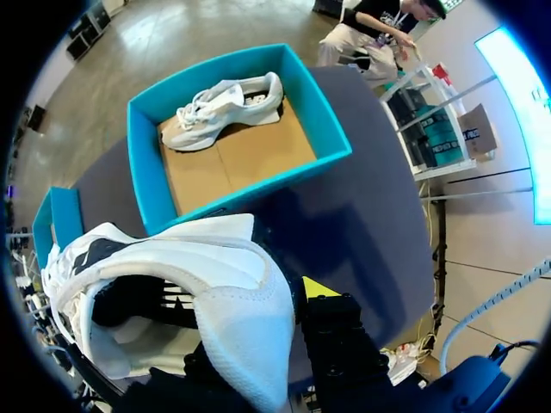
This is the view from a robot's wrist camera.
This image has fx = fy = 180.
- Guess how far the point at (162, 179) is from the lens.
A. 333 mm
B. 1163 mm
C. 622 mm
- A. 333 mm
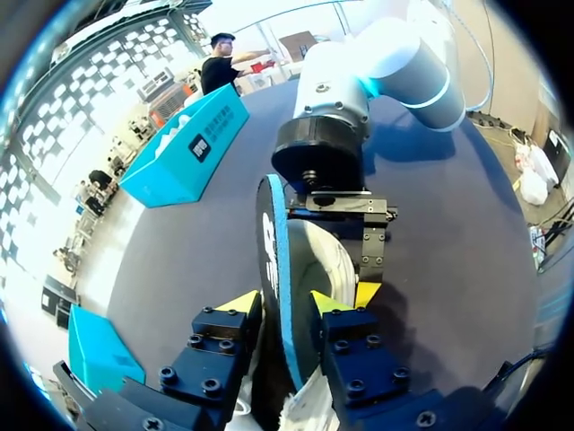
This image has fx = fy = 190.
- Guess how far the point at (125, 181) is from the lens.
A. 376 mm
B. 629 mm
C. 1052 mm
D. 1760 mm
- A. 376 mm
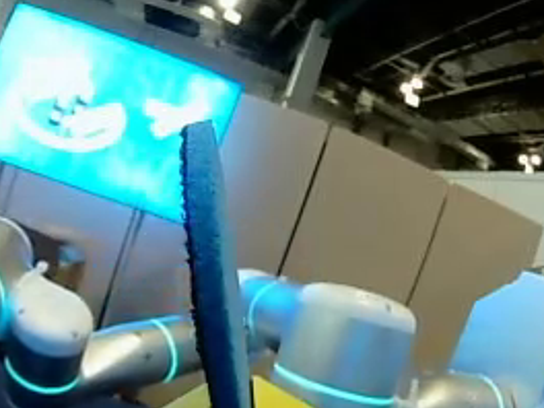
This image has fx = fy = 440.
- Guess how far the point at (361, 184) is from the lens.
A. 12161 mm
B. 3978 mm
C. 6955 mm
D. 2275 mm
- D. 2275 mm
